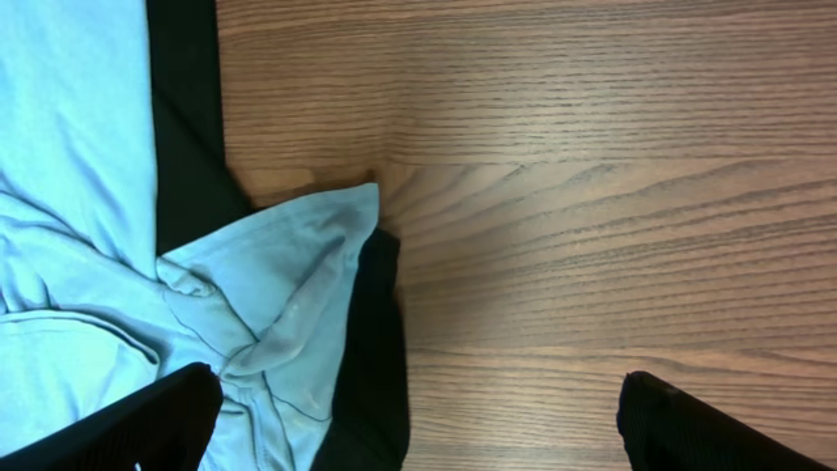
Is the light-blue garment at 118,314 within a radius of 70 centimeters around the gripper fingertips? Answer yes or no.
Yes
How much more must the gripper move forward for its fingers to be level with the black garment at 202,200?
17.9 centimeters
Horizontal alignment with the black garment at 202,200 requires moving which way, left or right?
Left
